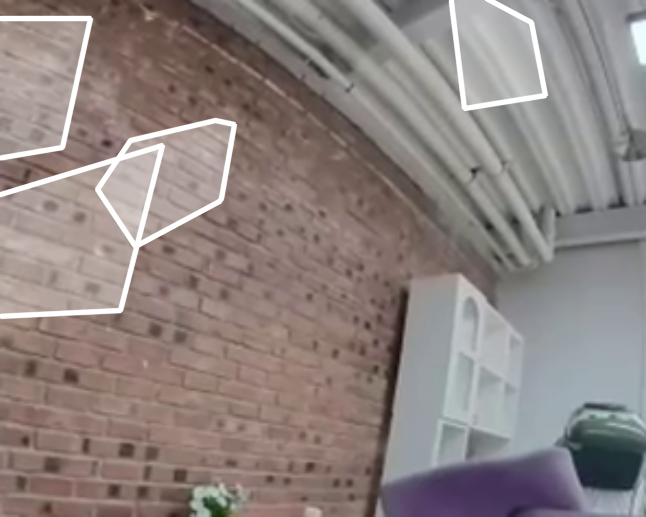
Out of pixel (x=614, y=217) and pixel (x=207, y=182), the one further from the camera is pixel (x=614, y=217).
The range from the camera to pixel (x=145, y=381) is 0.95 meters.
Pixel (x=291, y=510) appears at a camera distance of 1.17 meters.
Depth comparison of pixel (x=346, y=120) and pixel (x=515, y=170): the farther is pixel (x=515, y=170).
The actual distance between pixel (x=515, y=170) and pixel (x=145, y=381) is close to 2.49 meters.
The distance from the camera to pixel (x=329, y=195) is 1.67 meters.
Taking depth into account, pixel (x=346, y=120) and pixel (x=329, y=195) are 0.45 meters apart.
